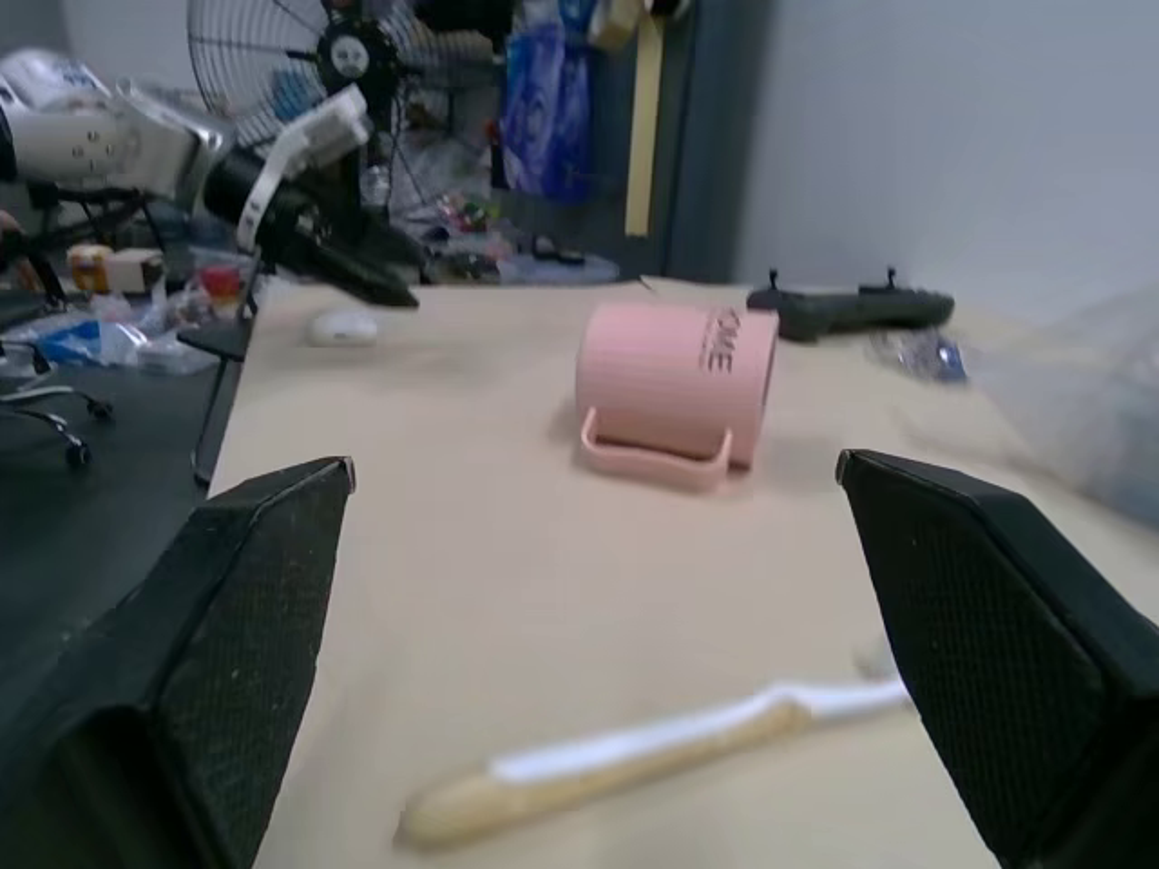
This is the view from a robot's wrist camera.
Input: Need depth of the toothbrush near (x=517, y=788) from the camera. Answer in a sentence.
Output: I'd estimate 166 mm.
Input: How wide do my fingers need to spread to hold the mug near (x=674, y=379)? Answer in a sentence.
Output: That'd be about 92 mm.
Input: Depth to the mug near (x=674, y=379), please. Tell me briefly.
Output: About 338 mm from the camera.
